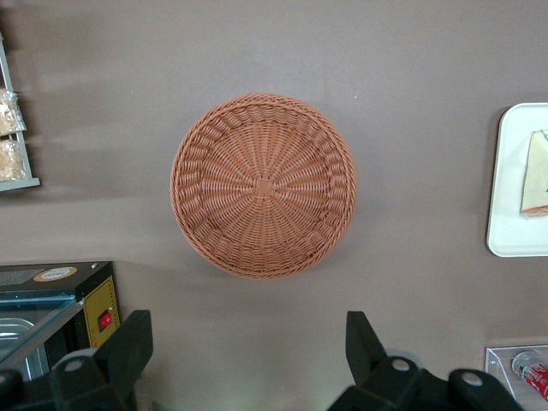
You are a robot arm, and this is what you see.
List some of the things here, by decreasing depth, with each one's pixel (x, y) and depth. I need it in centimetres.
1. clear plastic tray: [498, 360]; 63.8 cm
2. white rectangular plate: [509, 234]; 59.1 cm
3. round wicker basket: [264, 186]; 56.2 cm
4. gray metal rack: [30, 181]; 54.3 cm
5. bread in plastic bag: [11, 163]; 52.5 cm
6. black and yellow machine: [49, 312]; 46.3 cm

